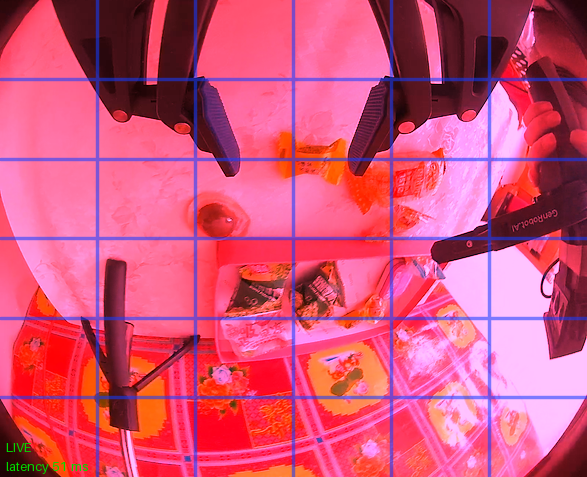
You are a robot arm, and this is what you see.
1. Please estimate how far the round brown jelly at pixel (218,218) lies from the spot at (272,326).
I get 5.2 inches.
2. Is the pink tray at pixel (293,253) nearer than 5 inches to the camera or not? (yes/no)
No.
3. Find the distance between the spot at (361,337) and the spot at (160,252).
Estimated: 11.8 inches.
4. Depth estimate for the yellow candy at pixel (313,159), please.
5.2 inches.
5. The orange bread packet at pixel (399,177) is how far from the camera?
Somewhere near 6.1 inches.
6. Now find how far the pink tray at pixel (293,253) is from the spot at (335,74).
Straight line: 5.1 inches.
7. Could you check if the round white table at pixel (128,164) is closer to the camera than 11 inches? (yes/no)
Yes.
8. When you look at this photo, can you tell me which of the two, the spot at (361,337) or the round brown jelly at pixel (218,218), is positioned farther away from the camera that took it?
The spot at (361,337), it's more distant.
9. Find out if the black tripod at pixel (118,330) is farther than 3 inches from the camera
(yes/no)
Yes.
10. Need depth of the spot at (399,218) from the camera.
Roughly 6.9 inches.
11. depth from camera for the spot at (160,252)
About 6.3 inches.
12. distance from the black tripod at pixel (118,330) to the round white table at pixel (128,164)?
Approximately 5.3 inches.
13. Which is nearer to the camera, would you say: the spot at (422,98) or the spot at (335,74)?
Should be the spot at (422,98).
